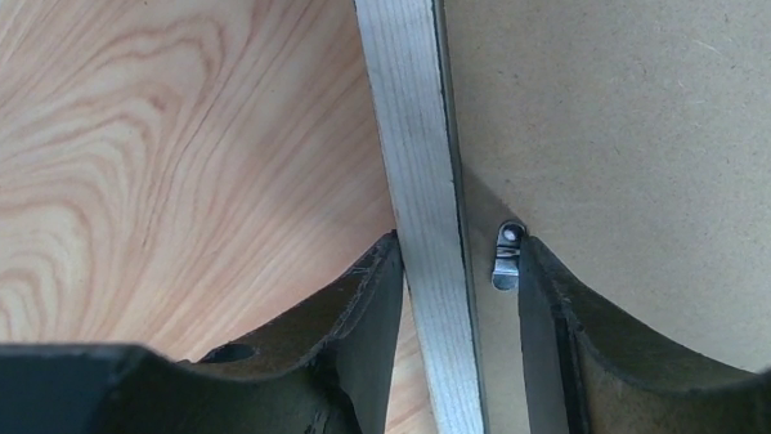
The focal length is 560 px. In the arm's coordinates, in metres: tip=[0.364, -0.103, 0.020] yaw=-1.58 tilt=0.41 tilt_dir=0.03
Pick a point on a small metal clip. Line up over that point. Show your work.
Small metal clip: pixel (512, 229)
Going straight down, the gripper lands at: (459, 245)
Offset right in the image ≈ 0.014 m
Offset up in the image ≈ 0.003 m
Image right, in the arm's axes = (cos(yaw), sin(yaw)) = (cos(-1.58), sin(-1.58)) = (-0.009, -1.000)
Image up, in the arm's axes = (-sin(yaw), cos(yaw)) = (1.000, -0.009)
Move = offset right × image right + offset up × image up = 0.014 × (-0.009, -1.000) + 0.003 × (1.000, -0.009) = (0.003, -0.014) m
Target = tip + move = (0.364, -0.103) + (0.003, -0.014) = (0.367, -0.117) m
Length of the move = √(0.003² + (-0.014)²) = 0.014 m
Already lined up (within 0.02 m)? 0.014 < 0.02, so yes
